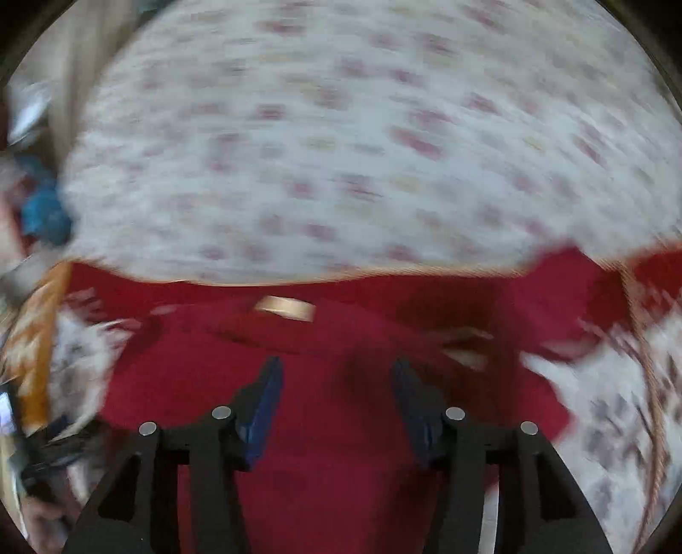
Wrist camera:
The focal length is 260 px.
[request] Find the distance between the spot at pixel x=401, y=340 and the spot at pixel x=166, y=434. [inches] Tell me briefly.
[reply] Approximately 8.2 inches.
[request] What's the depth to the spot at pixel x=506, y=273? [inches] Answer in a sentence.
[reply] It's 11.0 inches away.
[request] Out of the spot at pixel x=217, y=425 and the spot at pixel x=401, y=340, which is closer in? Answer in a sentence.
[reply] The spot at pixel x=217, y=425 is nearer the lens.
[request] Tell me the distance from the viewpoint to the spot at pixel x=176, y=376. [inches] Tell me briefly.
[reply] 9.7 inches.
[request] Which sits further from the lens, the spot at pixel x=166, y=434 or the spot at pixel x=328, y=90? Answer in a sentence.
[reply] The spot at pixel x=328, y=90 sits farther back.
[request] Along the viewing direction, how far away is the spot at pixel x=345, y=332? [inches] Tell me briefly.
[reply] Approximately 10.1 inches.
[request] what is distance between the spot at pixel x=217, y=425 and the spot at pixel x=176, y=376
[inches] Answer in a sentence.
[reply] I get 9.3 inches.
